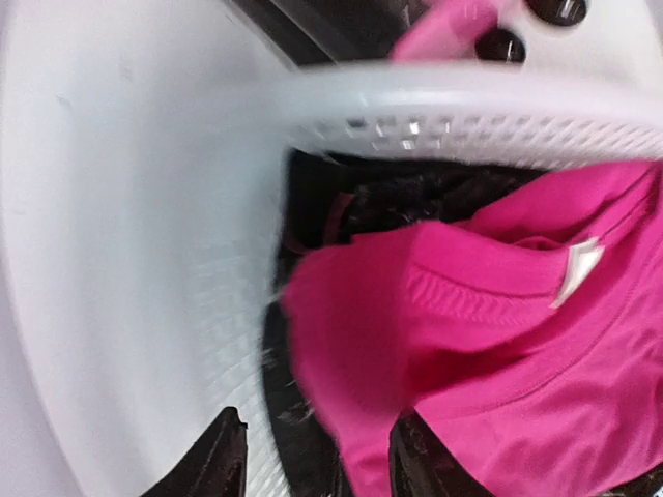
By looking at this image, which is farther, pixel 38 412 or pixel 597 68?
pixel 38 412

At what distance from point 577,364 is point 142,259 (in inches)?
10.22

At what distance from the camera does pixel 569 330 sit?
0.408ft

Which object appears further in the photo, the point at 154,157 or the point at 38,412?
the point at 38,412

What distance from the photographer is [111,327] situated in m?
0.22

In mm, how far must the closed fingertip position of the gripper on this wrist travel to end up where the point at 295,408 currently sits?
64

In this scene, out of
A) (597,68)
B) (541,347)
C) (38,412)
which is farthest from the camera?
(38,412)

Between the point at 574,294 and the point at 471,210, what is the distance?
64mm

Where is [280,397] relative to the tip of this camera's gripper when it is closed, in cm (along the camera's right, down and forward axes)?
(-1.8, 1.8, 5.8)

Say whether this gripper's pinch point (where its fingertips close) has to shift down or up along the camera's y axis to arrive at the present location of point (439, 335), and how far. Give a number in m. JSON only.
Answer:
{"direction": "up", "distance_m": 0.020}

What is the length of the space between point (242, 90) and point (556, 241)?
19.0cm

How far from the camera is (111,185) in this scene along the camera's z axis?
0.21m

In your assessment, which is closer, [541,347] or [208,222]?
[541,347]

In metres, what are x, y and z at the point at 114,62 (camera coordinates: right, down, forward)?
(-0.152, -0.132, 0.205)

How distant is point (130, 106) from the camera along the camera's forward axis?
0.21m

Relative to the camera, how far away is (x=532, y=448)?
0.445 feet

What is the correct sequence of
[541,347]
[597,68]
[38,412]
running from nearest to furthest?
[541,347] < [597,68] < [38,412]

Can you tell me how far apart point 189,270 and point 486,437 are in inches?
7.55

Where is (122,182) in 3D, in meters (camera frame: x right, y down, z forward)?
(-0.135, -0.041, 0.211)

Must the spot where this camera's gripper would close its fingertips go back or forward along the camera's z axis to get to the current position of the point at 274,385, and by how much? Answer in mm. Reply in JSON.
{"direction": "forward", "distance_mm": 57}

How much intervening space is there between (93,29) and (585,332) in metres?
0.38

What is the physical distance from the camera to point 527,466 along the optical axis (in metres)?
0.13

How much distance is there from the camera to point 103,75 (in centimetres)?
20.6

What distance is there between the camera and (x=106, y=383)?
0.23 meters

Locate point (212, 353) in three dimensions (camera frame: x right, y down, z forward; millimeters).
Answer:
(-72, 72, 217)

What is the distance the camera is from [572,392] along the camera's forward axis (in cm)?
13.6

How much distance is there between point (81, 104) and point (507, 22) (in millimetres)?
288
